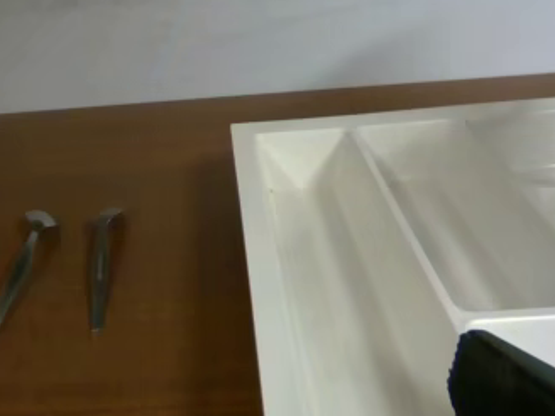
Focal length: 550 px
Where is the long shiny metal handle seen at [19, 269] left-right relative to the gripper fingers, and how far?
left: 12.5 cm

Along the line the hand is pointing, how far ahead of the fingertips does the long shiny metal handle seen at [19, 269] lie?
24.6 cm

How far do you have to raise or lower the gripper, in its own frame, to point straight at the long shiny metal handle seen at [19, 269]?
down: 16.2 cm

